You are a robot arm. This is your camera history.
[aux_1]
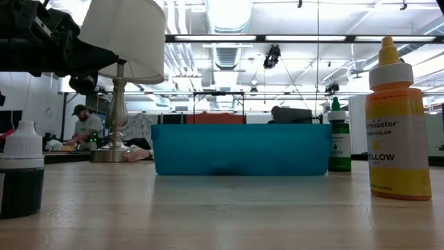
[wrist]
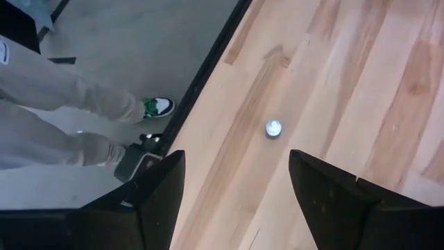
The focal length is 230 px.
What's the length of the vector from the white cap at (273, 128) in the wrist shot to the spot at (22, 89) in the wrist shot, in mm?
800
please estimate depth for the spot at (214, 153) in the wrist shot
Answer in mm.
304
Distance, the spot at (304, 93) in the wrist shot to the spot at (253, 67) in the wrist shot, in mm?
80
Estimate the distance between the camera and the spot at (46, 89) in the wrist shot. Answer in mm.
739
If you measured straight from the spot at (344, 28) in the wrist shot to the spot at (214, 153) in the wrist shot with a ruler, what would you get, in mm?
253
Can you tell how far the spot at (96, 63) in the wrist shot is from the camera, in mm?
1472
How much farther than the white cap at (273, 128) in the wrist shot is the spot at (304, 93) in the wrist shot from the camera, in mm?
41
